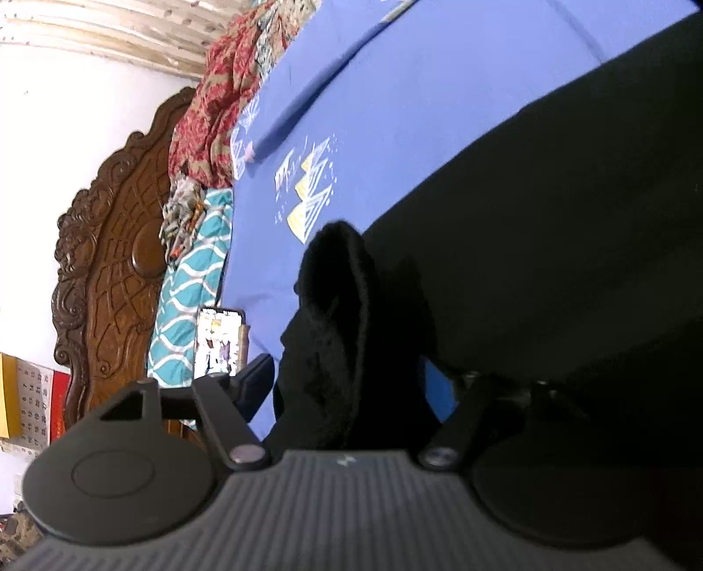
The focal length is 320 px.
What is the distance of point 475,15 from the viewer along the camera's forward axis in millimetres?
186

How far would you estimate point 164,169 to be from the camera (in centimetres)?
106.5

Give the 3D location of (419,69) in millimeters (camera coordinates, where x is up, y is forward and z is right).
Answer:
(188, 241, 68)

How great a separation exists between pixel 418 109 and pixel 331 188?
0.410 feet

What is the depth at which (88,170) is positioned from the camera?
933 mm

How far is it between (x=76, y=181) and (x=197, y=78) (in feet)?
2.475

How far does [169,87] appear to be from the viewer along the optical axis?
1.187 metres

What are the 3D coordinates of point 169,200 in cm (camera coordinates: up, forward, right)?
(25.9, 92.2, -55.6)

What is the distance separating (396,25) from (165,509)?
1.448ft

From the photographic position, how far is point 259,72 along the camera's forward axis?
0.658 metres

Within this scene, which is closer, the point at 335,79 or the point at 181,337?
the point at 335,79

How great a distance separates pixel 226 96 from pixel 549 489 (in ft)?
3.309

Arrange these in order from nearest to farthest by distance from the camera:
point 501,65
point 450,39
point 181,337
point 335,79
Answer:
point 501,65 < point 450,39 < point 335,79 < point 181,337

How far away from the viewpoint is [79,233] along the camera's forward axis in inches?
33.12

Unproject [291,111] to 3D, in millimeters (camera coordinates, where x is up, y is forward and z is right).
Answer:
(297, 515, -91)

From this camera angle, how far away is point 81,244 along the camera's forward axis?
0.841 meters

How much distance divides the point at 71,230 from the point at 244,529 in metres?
1.221

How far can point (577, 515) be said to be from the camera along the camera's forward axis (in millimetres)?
32

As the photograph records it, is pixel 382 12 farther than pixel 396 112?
Yes

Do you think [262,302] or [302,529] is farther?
[262,302]

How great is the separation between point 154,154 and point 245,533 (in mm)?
1359

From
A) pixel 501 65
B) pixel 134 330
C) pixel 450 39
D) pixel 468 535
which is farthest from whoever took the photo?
pixel 134 330

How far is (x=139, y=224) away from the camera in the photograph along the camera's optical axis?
97.9 centimetres
